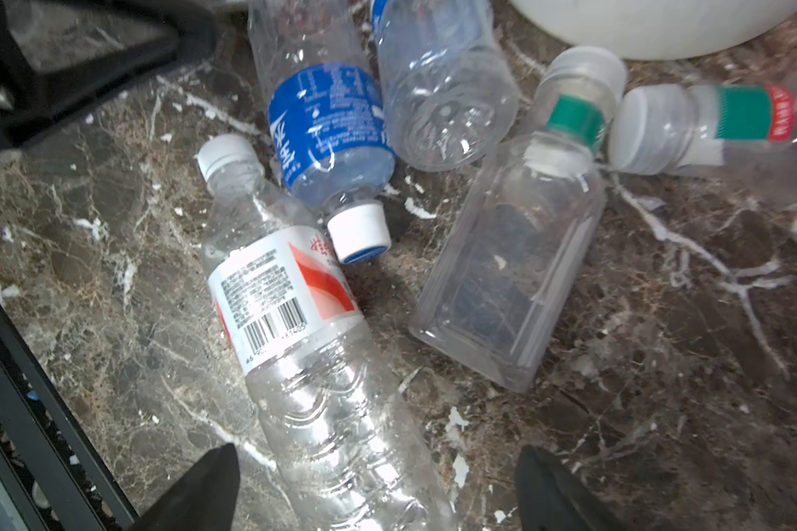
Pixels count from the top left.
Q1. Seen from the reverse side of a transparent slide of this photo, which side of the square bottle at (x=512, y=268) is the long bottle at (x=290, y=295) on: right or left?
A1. right

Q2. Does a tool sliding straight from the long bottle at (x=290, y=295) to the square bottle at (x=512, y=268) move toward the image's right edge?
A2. yes

